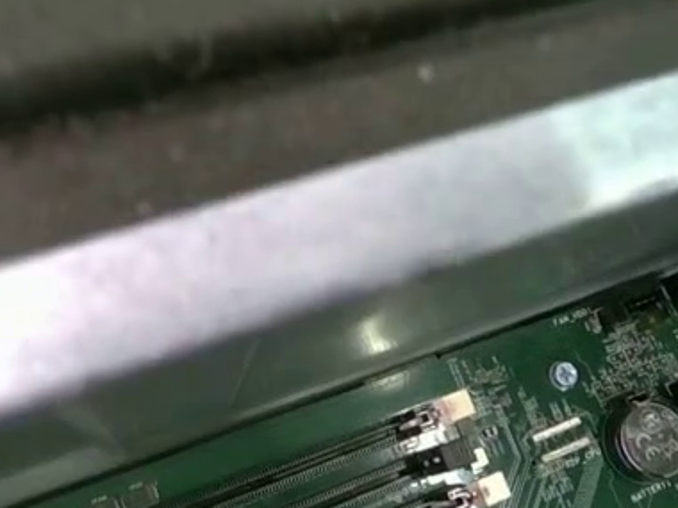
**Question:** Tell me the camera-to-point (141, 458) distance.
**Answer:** 0.162 m.

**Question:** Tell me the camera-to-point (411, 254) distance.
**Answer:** 0.029 m.

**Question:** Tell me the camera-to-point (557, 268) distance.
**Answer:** 0.144 m.

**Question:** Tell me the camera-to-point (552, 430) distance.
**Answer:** 0.186 m.

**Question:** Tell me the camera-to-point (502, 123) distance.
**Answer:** 0.031 m.

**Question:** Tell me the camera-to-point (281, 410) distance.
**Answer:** 0.171 m.

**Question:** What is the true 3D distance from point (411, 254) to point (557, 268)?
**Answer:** 0.122 m.

